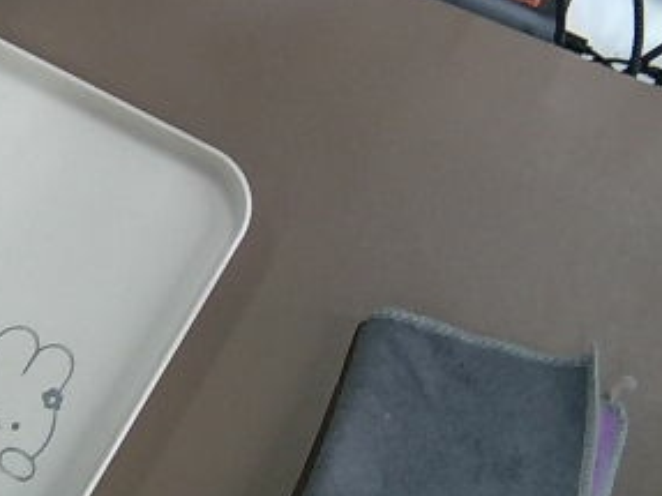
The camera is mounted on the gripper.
Q1. What distance is there between the spot at <653, 160> and the spot at <384, 134>, in millimeters? A rough figure will do.
A1. Looks like 137 millimeters.

Q2. How distant is the spot at <241, 441> from the spot at <554, 296>, in millimeters? A rough figure will do.
A2. That's roughly 169 millimeters.

Q3. Find the distance between the spot at <554, 296> and the camera. Give it in millimeters. A rough figure will do.
A3. Estimated at 537 millimeters.

Q4. Depth estimate for the spot at <384, 134>, please. Give it in millimeters. A rough figure will do.
A4. It's 558 millimeters away.

Q5. More than 800 millimeters between the camera and the spot at <653, 160>? True or false?
A5. False.

Q6. Of the two, the spot at <241, 441> and the spot at <335, 49>, which one is farther back?
A6. That would be the spot at <335, 49>.

Q7. How much distance separates the camera from the spot at <626, 174>, in millimeters? A rough figure will do.
A7. Roughly 565 millimeters.

Q8. Tell me the distance between the camera and the spot at <515, 411>. Give it in millimeters. A rough figure will do.
A8. About 504 millimeters from the camera.

